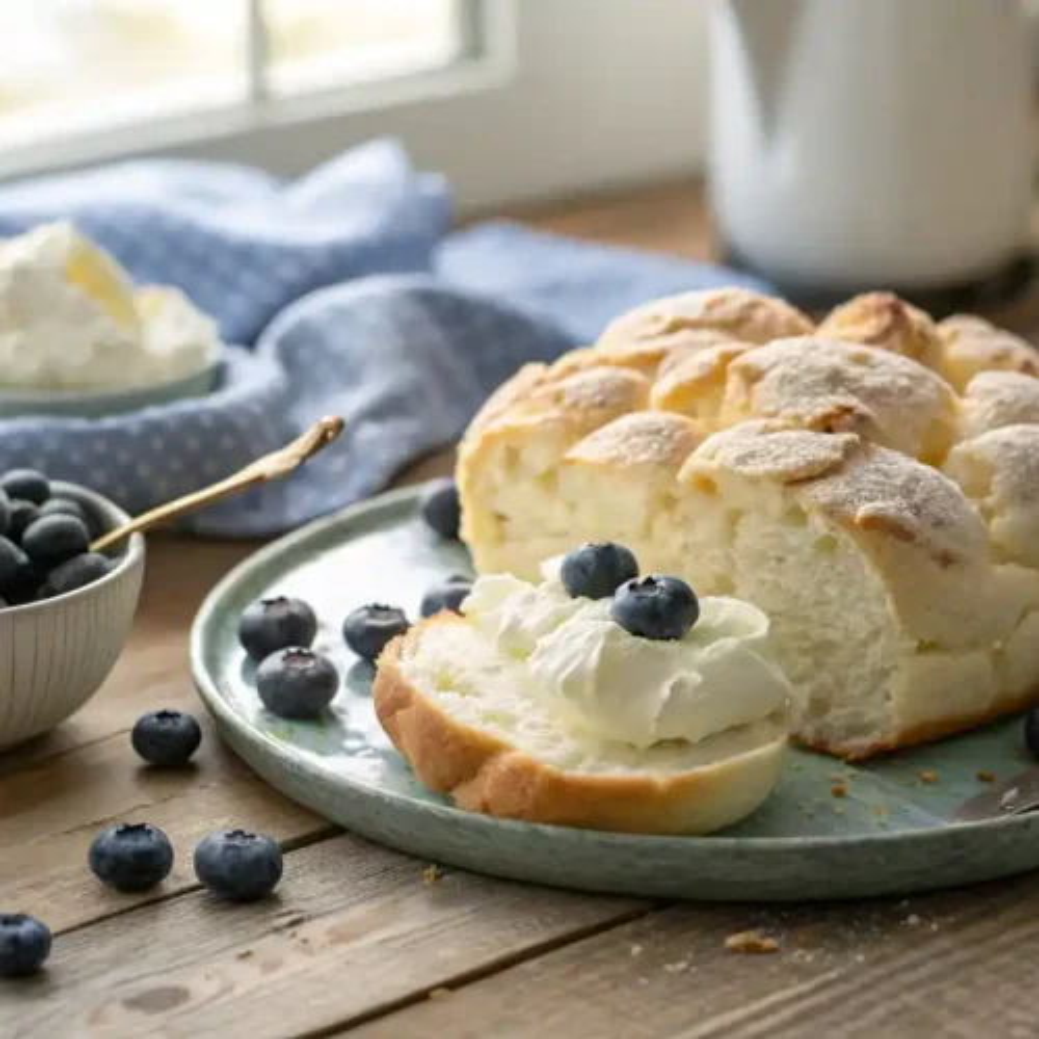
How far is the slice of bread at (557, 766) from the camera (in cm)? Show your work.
Endpoints: (374, 678), (766, 801)
Real span: about 7.7 cm
Span in the image = sqrt((766 - 374)^2 + (801 - 678)^2) = 411 px
Focal length: about 3920 px
Depth = focal length * real span / span in the image = 3920 * 7.7 / 411 = 73.4 cm
